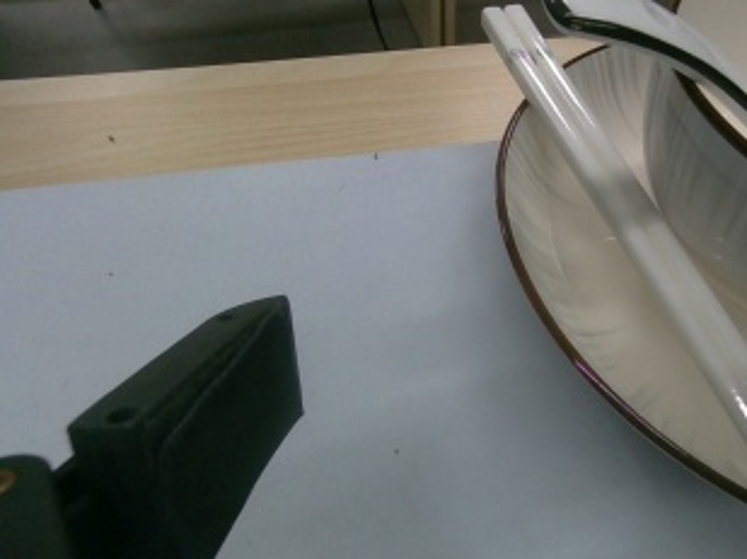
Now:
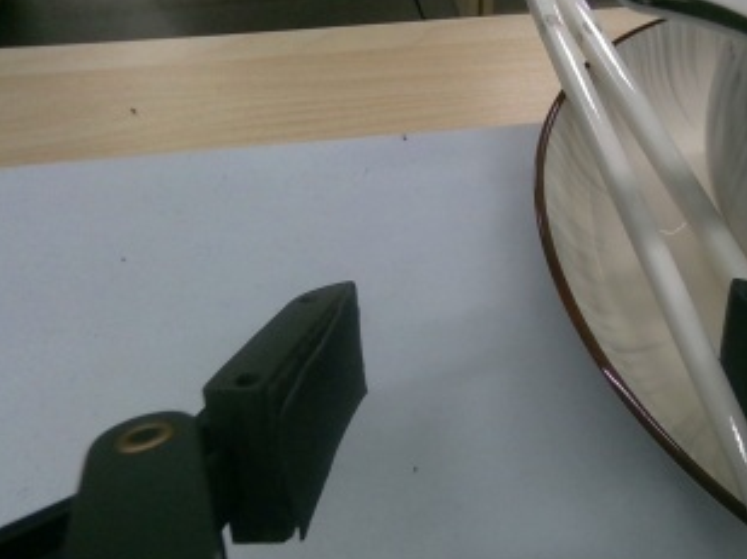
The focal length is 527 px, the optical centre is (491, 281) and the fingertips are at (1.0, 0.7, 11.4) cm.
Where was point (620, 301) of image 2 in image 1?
[579, 293]
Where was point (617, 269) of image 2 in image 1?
[575, 266]
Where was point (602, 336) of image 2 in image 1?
[565, 322]
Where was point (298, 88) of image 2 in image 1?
[272, 114]
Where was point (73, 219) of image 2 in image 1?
[60, 237]
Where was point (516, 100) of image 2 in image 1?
[476, 121]
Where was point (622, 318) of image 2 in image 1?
[582, 308]
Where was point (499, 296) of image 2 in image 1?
[467, 295]
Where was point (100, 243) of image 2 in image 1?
[87, 259]
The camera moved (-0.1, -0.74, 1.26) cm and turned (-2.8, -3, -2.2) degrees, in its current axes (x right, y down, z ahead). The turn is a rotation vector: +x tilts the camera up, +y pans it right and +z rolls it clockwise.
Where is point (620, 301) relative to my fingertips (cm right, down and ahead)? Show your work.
Match in image 1: (579, 293)
Lens distortion: small
Without the rotation = (579, 293) rotated by (2.8, 3, 2.2) degrees = (608, 271)
Disparity in y = 271 - 301 = -30 px
Pixels from centre = 271 - 281 = -10 px
Depth = (focal length * move down - pixels from centre * move ahead) / disparity = (527 * (-0.74) - (-10) * 1.26) / (-30) = (-389.98 - (-12.6)) / (-30) = -377.38 / (-30) = 12.6 cm
Right of the camera = (x - centre x) * depth / focal length = (620 - 491) * 12.6 / 527 = 3.1 cm
Down from the camera = (y - centre y) * depth / focal length = (301 - 281) * 12.6 / 527 = 0.5 cm
Offset = (right, down, depth) - fingertips = (3.1, 0.5, 12.6) - (1.0, 0.7, 11.4) = (2.1, -0.2, 1.2) cm
Between the fingers? maybe
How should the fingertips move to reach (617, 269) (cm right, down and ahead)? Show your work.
Match in image 1: (575, 266)
Lens distortion: small
Without the rotation = (575, 266) rotated by (2.8, 3, 2.2) degrees = (605, 244)
Disparity in y = 244 - 269 = -25 px
Pixels from centre = 244 - 281 = -37 px
Depth = (focal length * move down - pixels from centre * move ahead) / disparity = (527 * (-0.74) - (-37) * 1.26) / (-25) = (-389.98 - (-46.62)) / (-25) = -343.36 / (-25) = 13.7 cm
Right of the camera = (x - centre x) * depth / focal length = (617 - 491) * 13.7 / 527 = 3.3 cm
Down from the camera = (y - centre y) * depth / focal length = (269 - 281) * 13.7 / 527 = -0.3 cm
Offset = (right, down, depth) - fingertips = (3.3, -0.3, 13.7) - (1.0, 0.7, 11.4) = (2.3, -1.0, 2.3) cm
Between the fingers? no
